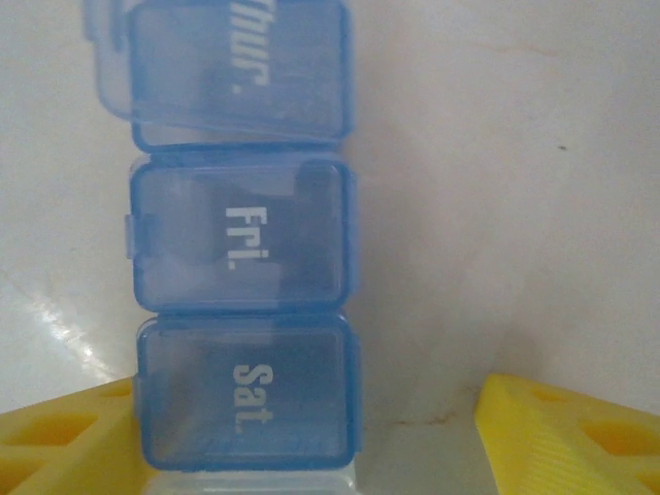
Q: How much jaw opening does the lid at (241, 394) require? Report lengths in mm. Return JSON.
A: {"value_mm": 28}
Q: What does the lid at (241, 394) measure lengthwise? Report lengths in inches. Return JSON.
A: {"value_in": 1.6}
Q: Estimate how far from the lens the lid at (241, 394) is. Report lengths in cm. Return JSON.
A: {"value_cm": 7.1}
